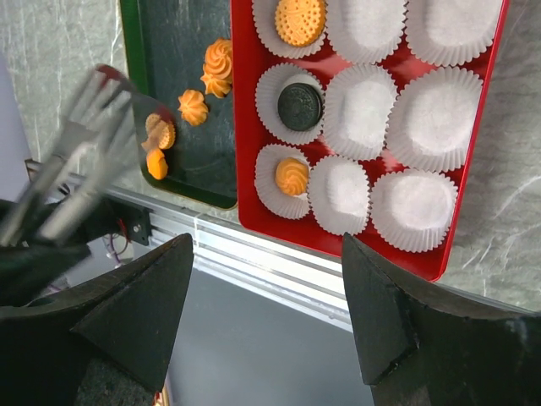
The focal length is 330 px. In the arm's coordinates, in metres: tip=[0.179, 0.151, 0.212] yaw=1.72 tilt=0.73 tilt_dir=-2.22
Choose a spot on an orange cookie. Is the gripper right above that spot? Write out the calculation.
Orange cookie: at (299, 19)
Spot straight below the gripper: (389, 153)
Offset right in the image ≈ -0.089 m
Offset up in the image ≈ 0.115 m
Image right, in the arm's axes = (cos(yaw), sin(yaw)) = (cos(1.72), sin(1.72)) = (-0.149, 0.989)
Image up, in the arm's axes = (-sin(yaw), cos(yaw)) = (-0.989, -0.149)
Move = offset right × image right + offset up × image up = -0.089 × (-0.149, 0.989) + 0.115 × (-0.989, -0.149) = (-0.100, -0.105) m
Target = tip + move = (0.179, 0.151) + (-0.100, -0.105) = (0.079, 0.046) m
Distance to move = √((-0.100)² + (-0.105)²) = 0.145 m
Lined up (within 0.02 m)? 0.145 ≥ 0.02, so no
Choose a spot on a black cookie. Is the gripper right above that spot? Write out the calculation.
Black cookie: at (299, 101)
Spot straight below the gripper: (389, 153)
Offset right in the image ≈ -0.086 m
Offset up in the image ≈ 0.044 m
Image right, in the arm's axes = (cos(yaw), sin(yaw)) = (cos(1.72), sin(1.72)) = (-0.149, 0.989)
Image up, in the arm's axes = (-sin(yaw), cos(yaw)) = (-0.989, -0.149)
Move = offset right × image right + offset up × image up = -0.086 × (-0.149, 0.989) + 0.044 × (-0.989, -0.149) = (-0.031, -0.092) m
Target = tip + move = (0.179, 0.151) + (-0.031, -0.092) = (0.148, 0.059) m
Distance to move = √((-0.031)² + (-0.092)²) = 0.097 m
Lined up (within 0.02 m)? 0.097 ≥ 0.02, so no
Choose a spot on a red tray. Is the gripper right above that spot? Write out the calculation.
Red tray: at (252, 58)
Spot straight below the gripper: (389, 153)
Offset right in the image ≈ -0.128 m
Offset up in the image ≈ 0.083 m
Image right, in the arm's axes = (cos(yaw), sin(yaw)) = (cos(1.72), sin(1.72)) = (-0.149, 0.989)
Image up, in the arm's axes = (-sin(yaw), cos(yaw)) = (-0.989, -0.149)
Move = offset right × image right + offset up × image up = -0.128 × (-0.149, 0.989) + 0.083 × (-0.989, -0.149) = (-0.063, -0.139) m
Target = tip + move = (0.179, 0.151) + (-0.063, -0.139) = (0.116, 0.012) m
Distance to move = √((-0.063)² + (-0.139)²) = 0.153 m
Lined up (within 0.02 m)? 0.153 ≥ 0.02, so no
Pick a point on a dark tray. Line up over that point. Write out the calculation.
Dark tray: at (167, 33)
Spot straight below the gripper: (389, 153)
Offset right in the image ≈ -0.276 m
Offset up in the image ≈ 0.115 m
Image right, in the arm's axes = (cos(yaw), sin(yaw)) = (cos(1.72), sin(1.72)) = (-0.149, 0.989)
Image up, in the arm's axes = (-sin(yaw), cos(yaw)) = (-0.989, -0.149)
Move = offset right × image right + offset up × image up = -0.276 × (-0.149, 0.989) + 0.115 × (-0.989, -0.149) = (-0.073, -0.290) m
Target = tip + move = (0.179, 0.151) + (-0.073, -0.290) = (0.106, -0.139) m
Distance to move = √((-0.073)² + (-0.290)²) = 0.299 m
Already lined up (within 0.02 m)? 0.299 ≥ 0.02, so no
